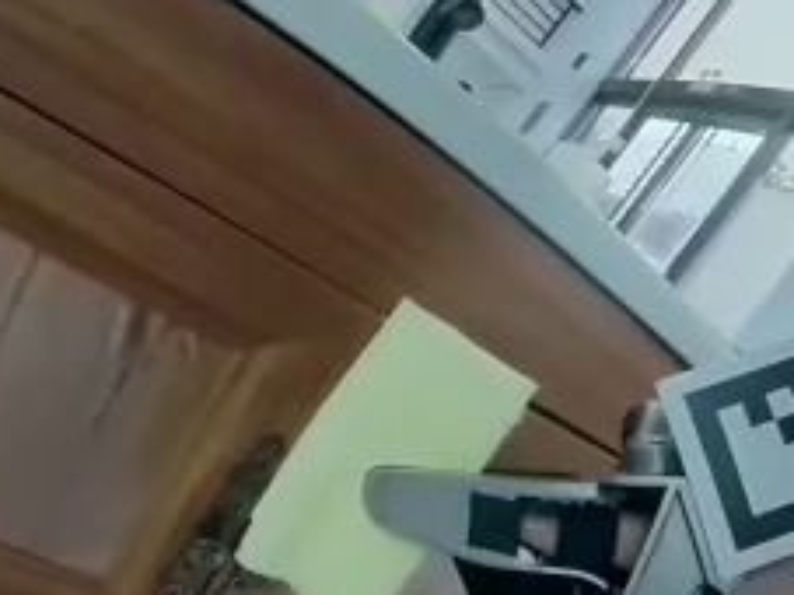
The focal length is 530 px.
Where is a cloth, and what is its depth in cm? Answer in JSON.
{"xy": [390, 442], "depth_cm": 22.7}
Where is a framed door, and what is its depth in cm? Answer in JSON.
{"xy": [36, 376], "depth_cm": 21.6}
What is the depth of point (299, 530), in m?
0.232
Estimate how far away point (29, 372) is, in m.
0.215
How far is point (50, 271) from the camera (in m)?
0.198
